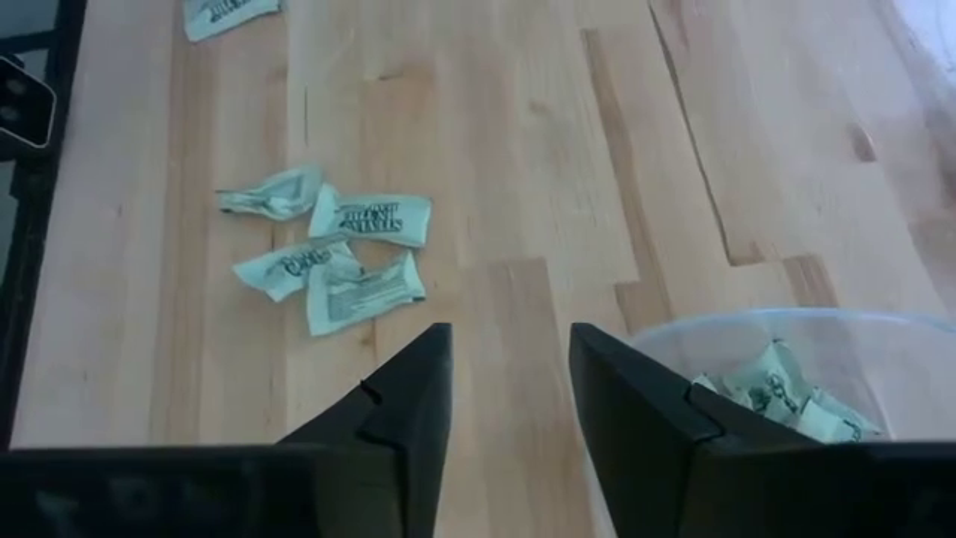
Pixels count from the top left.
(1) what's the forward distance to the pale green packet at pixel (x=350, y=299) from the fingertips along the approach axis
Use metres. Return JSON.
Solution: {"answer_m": 0.123}
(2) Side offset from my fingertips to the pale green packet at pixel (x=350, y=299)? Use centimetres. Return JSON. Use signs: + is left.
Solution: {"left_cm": 7.2}
